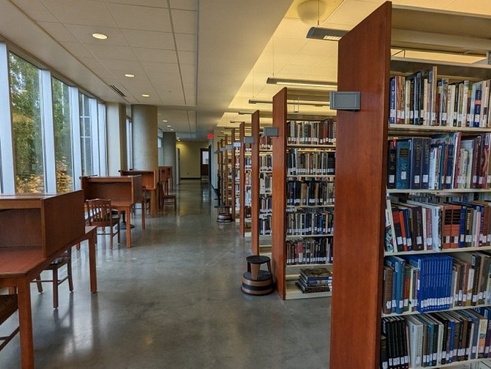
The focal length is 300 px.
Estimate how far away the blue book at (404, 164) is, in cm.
179.2
